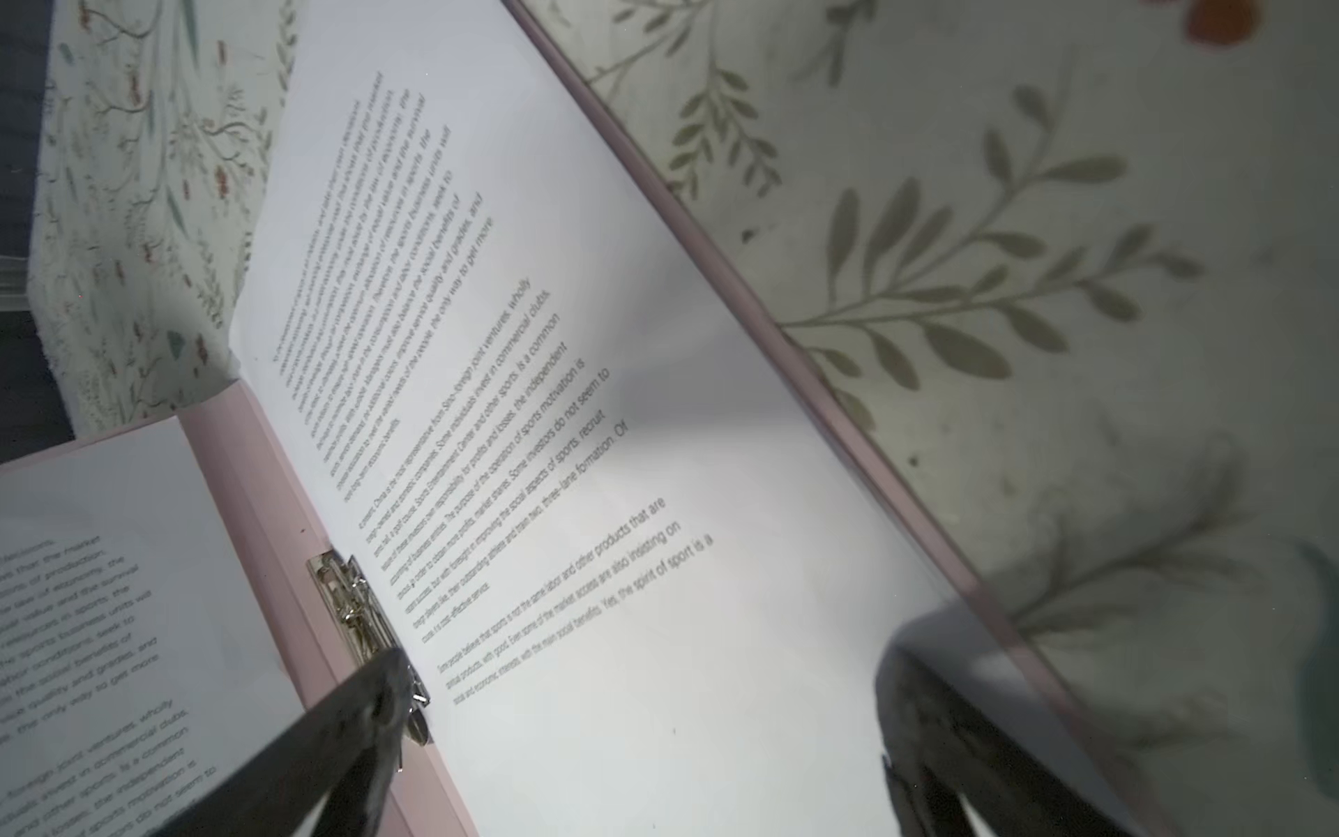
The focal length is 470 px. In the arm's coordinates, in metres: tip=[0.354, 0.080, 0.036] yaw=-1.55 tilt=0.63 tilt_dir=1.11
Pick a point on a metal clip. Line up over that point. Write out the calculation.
Metal clip: pixel (341, 582)
Going straight down, the gripper lands at: (702, 604)
Gap right in the image ~ -0.189 m
Gap up in the image ~ -0.051 m (measured parallel to the ground, though from here the point appears above the landing spot)
Image right, in the arm's axes = (cos(yaw), sin(yaw)) = (cos(-1.55), sin(-1.55)) = (0.021, -1.000)
Image up, in the arm's axes = (-sin(yaw), cos(yaw)) = (1.000, 0.021)
Move = gap right * image right + gap up * image up = -0.189 * (0.021, -1.000) + (-0.051) * (1.000, 0.021) = (-0.055, 0.188) m
Goal = tip + move = (0.354, 0.080) + (-0.055, 0.188) = (0.299, 0.268) m
Distance to move = sqrt((-0.055)**2 + 0.188**2) = 0.196 m
Lined up already (within 0.02 m)? 0.196 >= 0.02, so no
